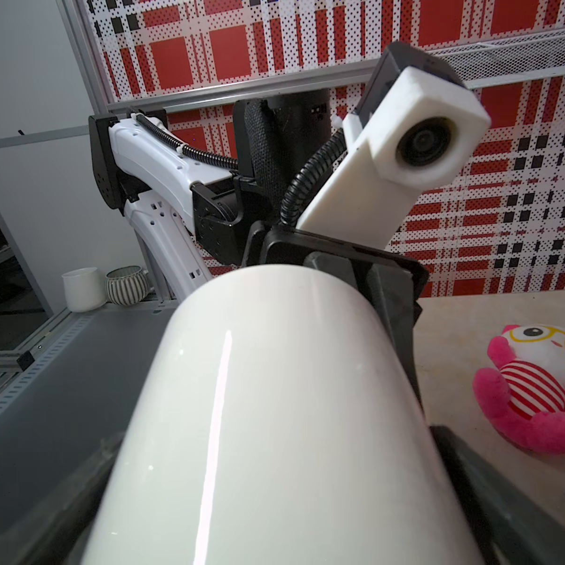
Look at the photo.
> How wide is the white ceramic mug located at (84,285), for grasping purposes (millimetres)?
97 millimetres.
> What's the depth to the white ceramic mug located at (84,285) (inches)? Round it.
31 inches.
